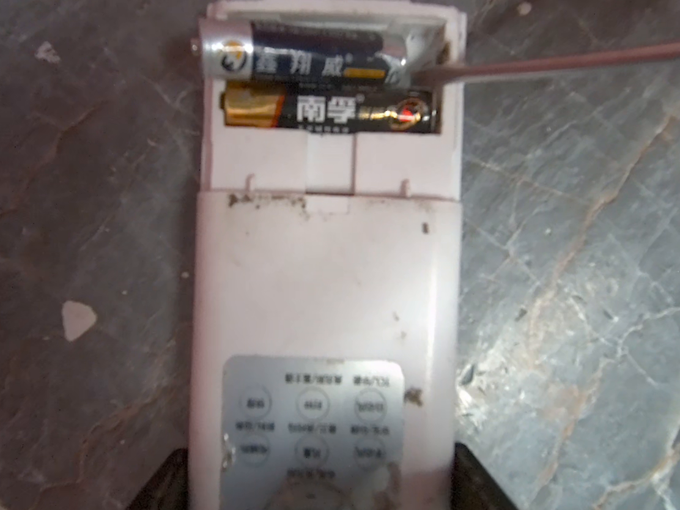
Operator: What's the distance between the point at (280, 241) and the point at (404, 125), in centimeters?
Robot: Around 3.3 cm
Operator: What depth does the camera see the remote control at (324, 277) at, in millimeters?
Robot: Around 80 mm
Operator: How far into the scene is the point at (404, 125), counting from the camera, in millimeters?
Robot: Around 84 mm
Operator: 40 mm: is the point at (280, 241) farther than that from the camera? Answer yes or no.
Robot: Yes
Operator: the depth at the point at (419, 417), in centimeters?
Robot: Around 8.3 cm
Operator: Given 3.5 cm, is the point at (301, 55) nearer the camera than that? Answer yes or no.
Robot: No
